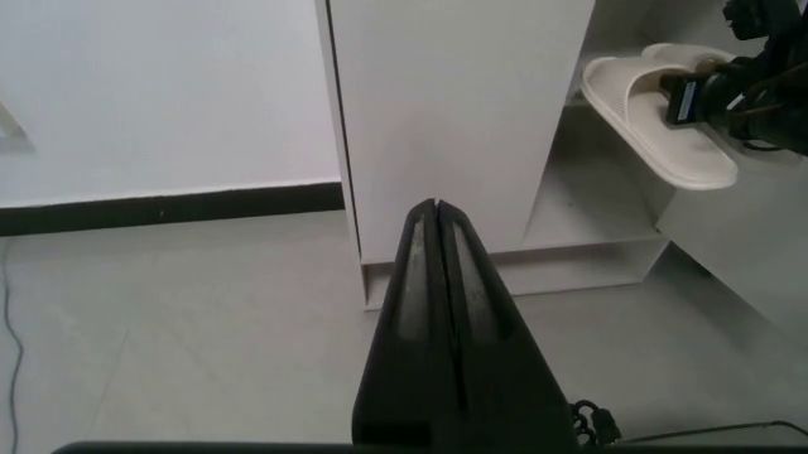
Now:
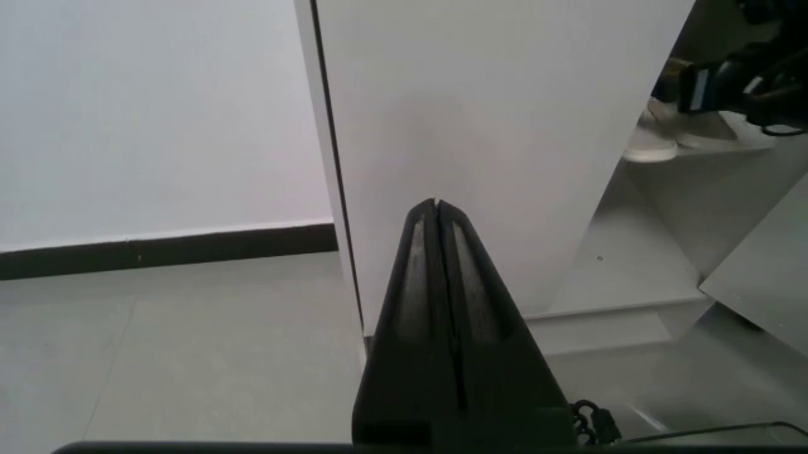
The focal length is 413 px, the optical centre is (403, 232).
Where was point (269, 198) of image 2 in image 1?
[281, 158]
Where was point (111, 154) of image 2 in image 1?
[145, 115]
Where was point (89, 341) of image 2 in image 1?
[121, 284]
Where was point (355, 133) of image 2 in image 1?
[361, 64]
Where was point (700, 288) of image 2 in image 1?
[655, 226]
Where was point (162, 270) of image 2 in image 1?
[183, 226]
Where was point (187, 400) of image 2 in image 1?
[210, 330]
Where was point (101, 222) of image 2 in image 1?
[132, 179]
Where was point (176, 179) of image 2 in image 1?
[200, 139]
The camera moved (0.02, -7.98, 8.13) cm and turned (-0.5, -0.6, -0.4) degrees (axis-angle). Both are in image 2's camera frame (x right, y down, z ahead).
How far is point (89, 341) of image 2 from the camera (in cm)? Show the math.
In image 1: (121, 284)
Lens distortion: small
With the camera's turn undone = (121, 284) rotated by (0.5, 0.6, 0.4) degrees = (127, 278)
Shift in y = 278 − 341 = -63 px
Pixels from centre = 278 − 232 = 46 px
Depth = (focal length × move down − pixels from centre × move ahead) / shift = (413 × (-7.98) − 46 × 8.13) / (-63) = (-3295.74 − 373.98) / (-63) = -3669.72 / (-63) = 58.2 cm
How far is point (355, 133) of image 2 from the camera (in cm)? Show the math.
In image 1: (361, 64)
Lens distortion: small
With the camera's turn undone = (361, 64) rotated by (0.5, 0.6, 0.4) degrees = (366, 60)
Shift in y = 60 − 133 = -73 px
Pixels from centre = 60 − 232 = -172 px
Depth = (focal length × move down − pixels from centre × move ahead) / shift = (413 × (-7.98) − (-172) × 8.13) / (-73) = (-3295.74 − (-1398.36)) / (-73) = -1897.38 / (-73) = 26.0 cm
